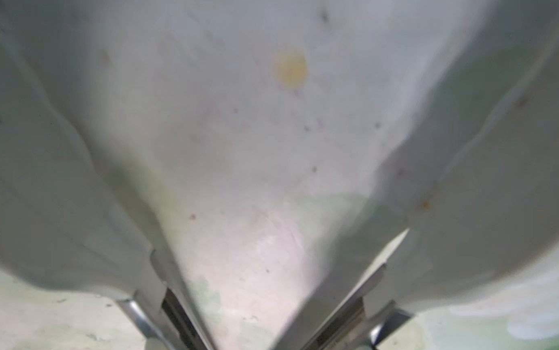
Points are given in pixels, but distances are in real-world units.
[request] how far apart the spot at pixel x=151, y=332 and the spot at pixel x=41, y=310
[reply] about 6.5cm
[request] I'd like the distance from the camera to the spot at pixel x=432, y=203.
[reply] about 8.2cm
[request] Say whether the spot at pixel x=167, y=193 is located less than 4.7cm from the camera that shot this.
[reply] no
[request] What's the camera depth reading for the spot at pixel x=41, y=310?
[reply] about 10.3cm
[request] Tell me the distance from the camera to the spot at pixel x=441, y=25.
[reply] about 6.5cm
[request] Where along the depth axis is the spot at pixel x=91, y=36, counting from the camera?
[reply] about 6.1cm
[request] Depth to the spot at pixel x=151, y=332, please.
[reply] about 7.9cm
